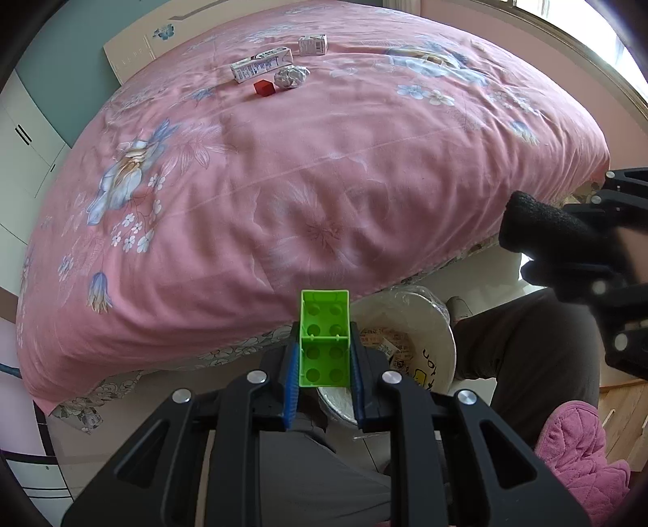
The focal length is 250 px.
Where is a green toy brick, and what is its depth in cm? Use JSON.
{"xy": [325, 336], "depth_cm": 10.2}
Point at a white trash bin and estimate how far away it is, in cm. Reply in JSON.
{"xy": [439, 336], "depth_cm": 41.0}
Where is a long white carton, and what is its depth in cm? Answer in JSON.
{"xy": [261, 64], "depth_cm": 34.6}
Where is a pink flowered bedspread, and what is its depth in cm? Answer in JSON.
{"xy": [324, 161], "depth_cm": 22.7}
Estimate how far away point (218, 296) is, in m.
0.233
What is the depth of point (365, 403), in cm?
7.1
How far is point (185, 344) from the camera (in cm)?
26.1
